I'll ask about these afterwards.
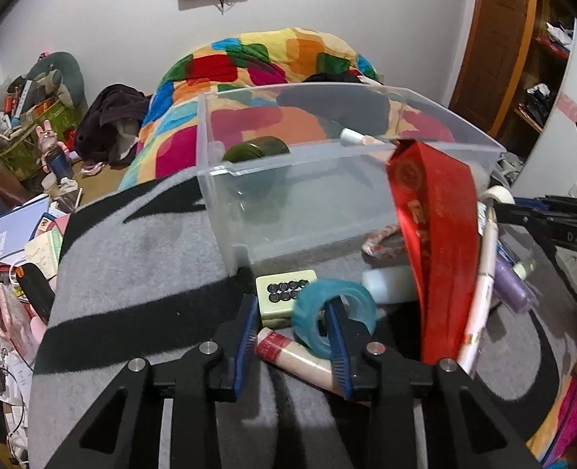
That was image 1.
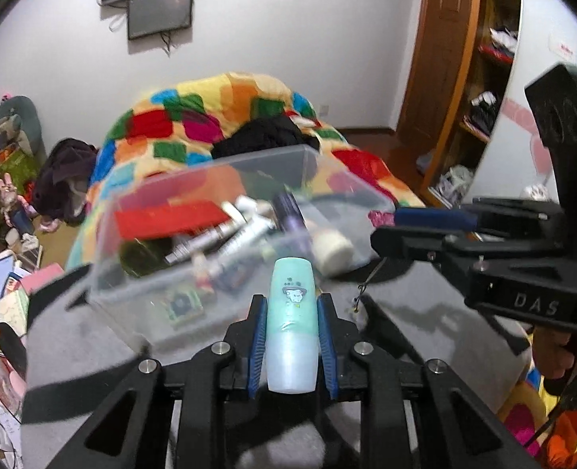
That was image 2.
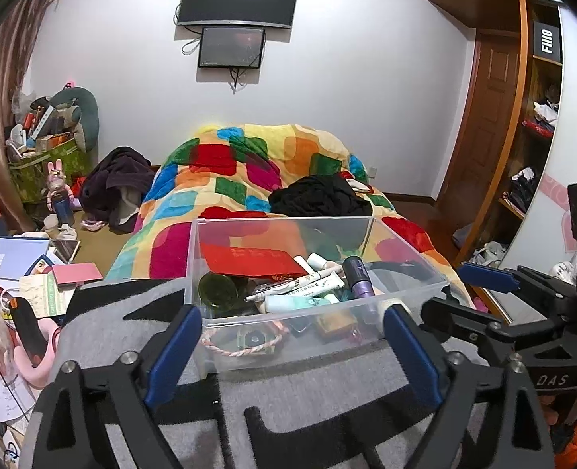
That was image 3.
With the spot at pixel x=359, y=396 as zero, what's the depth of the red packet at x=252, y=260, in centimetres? roughly 9.1 cm
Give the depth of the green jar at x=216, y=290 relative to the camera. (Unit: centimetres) roughly 22.4 cm
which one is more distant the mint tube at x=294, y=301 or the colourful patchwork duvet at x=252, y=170 the colourful patchwork duvet
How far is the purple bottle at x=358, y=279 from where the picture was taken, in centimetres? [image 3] roughly 26.0 cm
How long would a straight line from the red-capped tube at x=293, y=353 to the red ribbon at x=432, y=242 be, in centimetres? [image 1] roughly 7.9 cm
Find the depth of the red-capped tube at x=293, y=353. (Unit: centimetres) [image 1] roughly 10.3 cm
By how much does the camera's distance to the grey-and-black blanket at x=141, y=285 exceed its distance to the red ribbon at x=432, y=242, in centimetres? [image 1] roughly 5.1 cm
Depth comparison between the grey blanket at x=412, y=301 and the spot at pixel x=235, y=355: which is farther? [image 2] the grey blanket at x=412, y=301
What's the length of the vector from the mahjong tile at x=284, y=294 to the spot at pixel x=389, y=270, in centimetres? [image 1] roughly 6.7 cm
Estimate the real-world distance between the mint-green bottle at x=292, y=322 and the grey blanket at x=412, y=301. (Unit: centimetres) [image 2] roughly 16.8 cm
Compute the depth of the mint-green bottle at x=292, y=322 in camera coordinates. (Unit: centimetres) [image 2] roughly 10.4 cm
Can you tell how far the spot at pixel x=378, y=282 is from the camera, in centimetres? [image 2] roughly 23.5 cm
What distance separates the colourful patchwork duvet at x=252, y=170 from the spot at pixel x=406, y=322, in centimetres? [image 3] roughly 76.4 cm
